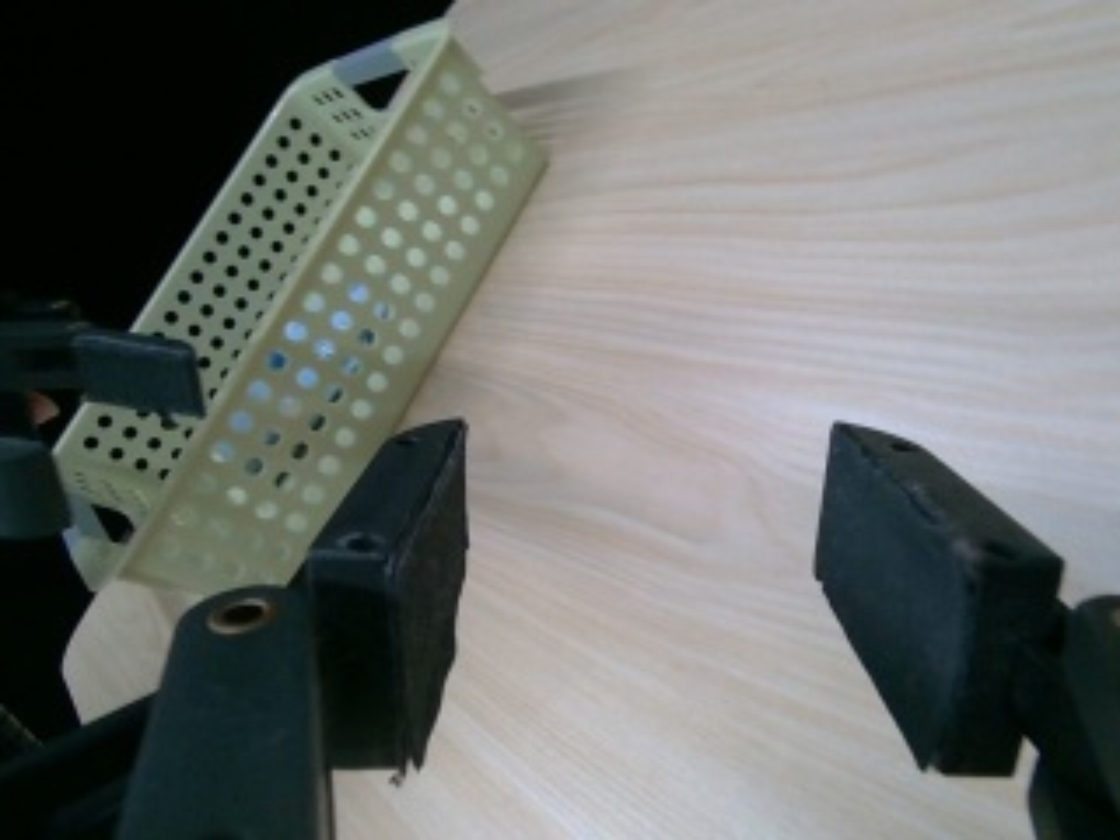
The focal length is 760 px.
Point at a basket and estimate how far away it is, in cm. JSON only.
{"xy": [320, 281], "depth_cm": 33.1}
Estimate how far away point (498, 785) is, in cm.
23.8
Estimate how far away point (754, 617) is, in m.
0.208
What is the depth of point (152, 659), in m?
0.434
